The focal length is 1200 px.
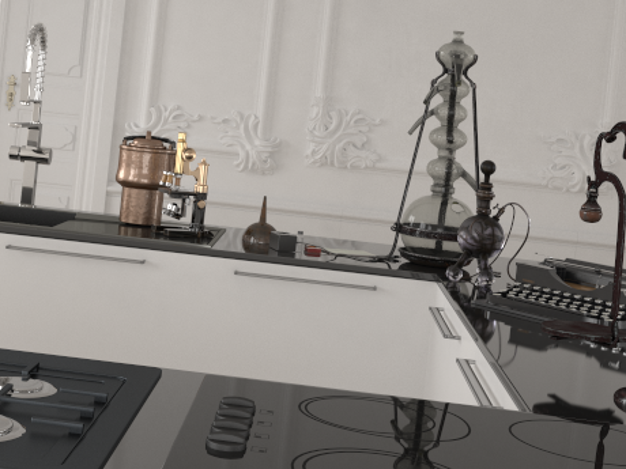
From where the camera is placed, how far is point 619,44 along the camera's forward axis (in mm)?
5987

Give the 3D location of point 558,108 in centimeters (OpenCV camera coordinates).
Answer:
(122, -63, 605)

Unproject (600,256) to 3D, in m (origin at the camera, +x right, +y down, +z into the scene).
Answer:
(1.42, 0.10, 6.10)

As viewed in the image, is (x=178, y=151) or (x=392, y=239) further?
(x=392, y=239)

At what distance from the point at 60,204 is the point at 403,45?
213cm

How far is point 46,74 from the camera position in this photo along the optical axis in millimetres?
6627

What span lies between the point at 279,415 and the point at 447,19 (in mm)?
4725

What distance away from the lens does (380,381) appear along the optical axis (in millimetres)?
3221

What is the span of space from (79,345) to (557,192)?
344 centimetres

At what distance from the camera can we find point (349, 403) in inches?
64.5

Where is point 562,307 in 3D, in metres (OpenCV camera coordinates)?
(0.52, 0.15, 2.59)

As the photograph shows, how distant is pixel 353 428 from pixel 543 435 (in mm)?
258

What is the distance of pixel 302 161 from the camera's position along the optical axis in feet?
20.0

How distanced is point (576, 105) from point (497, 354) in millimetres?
4111

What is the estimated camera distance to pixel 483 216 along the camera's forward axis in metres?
3.10

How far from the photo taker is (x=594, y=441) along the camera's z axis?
1.59 meters

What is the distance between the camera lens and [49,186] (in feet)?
22.0

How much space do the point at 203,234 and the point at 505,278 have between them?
2.79 feet

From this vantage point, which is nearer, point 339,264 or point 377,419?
point 377,419

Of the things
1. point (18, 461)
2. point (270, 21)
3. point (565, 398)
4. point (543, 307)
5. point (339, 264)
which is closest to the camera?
point (18, 461)

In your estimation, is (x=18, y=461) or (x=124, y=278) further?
(x=124, y=278)

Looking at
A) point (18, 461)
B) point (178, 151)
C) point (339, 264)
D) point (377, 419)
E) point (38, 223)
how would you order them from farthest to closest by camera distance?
point (38, 223) → point (178, 151) → point (339, 264) → point (377, 419) → point (18, 461)

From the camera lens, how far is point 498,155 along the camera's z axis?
6.08m
